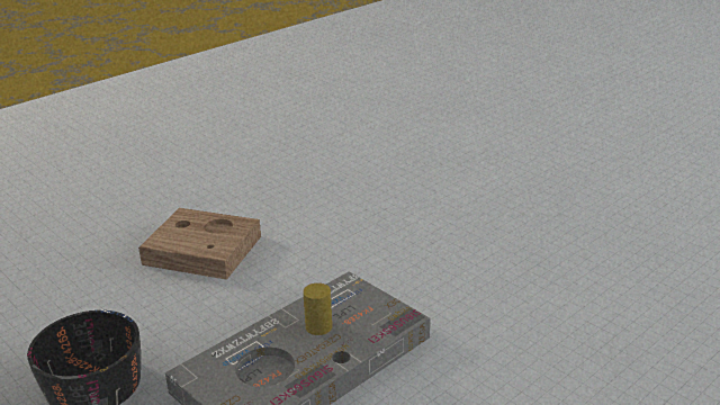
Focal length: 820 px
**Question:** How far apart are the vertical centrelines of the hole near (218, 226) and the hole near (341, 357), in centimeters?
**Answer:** 17.4

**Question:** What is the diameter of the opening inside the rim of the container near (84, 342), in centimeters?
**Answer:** 5.6

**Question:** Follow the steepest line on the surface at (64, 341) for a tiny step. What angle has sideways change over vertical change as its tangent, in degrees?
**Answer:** 7

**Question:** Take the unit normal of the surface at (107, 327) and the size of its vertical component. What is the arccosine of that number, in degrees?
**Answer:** 84

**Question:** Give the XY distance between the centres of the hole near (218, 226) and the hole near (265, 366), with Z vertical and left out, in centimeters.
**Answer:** 16.2

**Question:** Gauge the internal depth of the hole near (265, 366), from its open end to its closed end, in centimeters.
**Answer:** 0.6

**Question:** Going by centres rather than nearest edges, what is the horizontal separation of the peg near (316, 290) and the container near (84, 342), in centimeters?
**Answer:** 13.2

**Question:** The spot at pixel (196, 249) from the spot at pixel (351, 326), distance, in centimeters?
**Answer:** 14.1

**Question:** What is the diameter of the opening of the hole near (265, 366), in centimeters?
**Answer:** 3.3

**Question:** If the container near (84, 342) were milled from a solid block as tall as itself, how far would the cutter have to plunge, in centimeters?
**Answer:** 2.7

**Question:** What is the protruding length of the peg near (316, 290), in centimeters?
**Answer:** 2.6

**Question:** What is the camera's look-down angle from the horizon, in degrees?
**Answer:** 29

